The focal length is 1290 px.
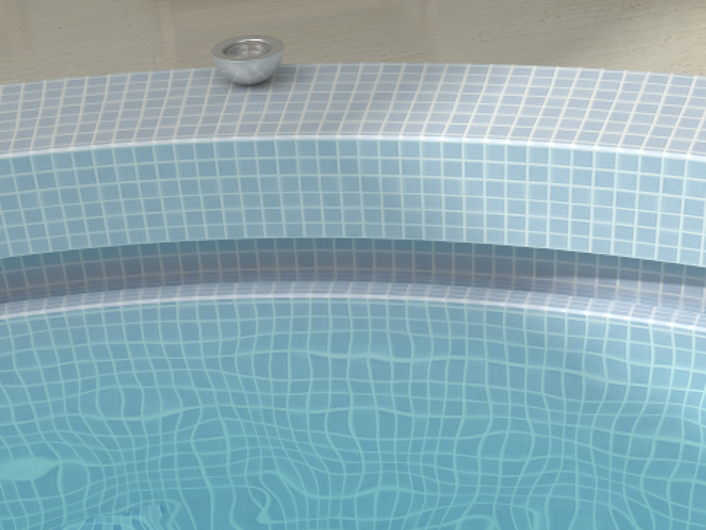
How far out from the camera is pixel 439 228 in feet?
7.69

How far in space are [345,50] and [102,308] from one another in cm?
83

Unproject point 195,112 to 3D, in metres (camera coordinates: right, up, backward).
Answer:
(-0.29, 0.28, -2.41)

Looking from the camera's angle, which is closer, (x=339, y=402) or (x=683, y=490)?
(x=683, y=490)

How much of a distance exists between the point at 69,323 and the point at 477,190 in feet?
2.66

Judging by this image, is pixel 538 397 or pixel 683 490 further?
pixel 538 397

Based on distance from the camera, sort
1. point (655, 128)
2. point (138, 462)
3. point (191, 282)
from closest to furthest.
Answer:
1. point (138, 462)
2. point (655, 128)
3. point (191, 282)

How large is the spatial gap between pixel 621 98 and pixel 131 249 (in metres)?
0.98

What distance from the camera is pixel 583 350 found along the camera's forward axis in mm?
2258

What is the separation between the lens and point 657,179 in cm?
217

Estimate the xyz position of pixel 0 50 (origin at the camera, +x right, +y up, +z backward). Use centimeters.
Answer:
(-82, 50, -301)

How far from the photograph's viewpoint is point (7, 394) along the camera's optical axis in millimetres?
2243

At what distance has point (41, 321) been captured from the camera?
245cm

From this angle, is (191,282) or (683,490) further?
(191,282)

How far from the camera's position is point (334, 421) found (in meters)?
2.12

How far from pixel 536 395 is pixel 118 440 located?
70cm

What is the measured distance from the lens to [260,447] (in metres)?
2.07

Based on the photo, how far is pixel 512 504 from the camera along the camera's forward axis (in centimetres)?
192

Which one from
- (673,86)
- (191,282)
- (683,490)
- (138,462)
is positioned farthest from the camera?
(191,282)

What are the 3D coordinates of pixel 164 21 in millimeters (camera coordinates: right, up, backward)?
(-450, 582, -3115)

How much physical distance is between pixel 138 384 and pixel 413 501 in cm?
58

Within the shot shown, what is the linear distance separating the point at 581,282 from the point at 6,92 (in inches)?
46.6

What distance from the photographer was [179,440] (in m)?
2.10
